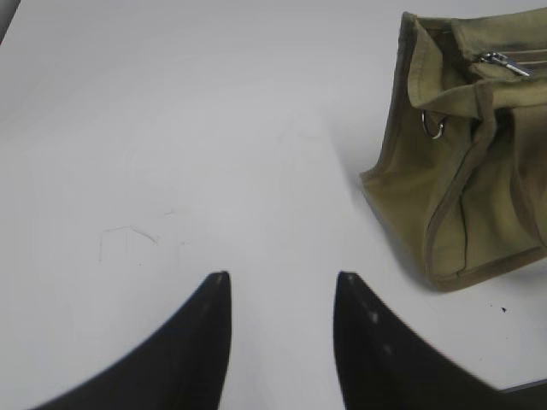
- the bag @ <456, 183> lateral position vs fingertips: right: 13.2 cm
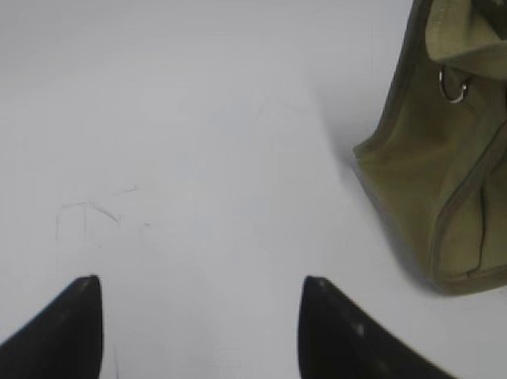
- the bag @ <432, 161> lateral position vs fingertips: right: 18.8 cm
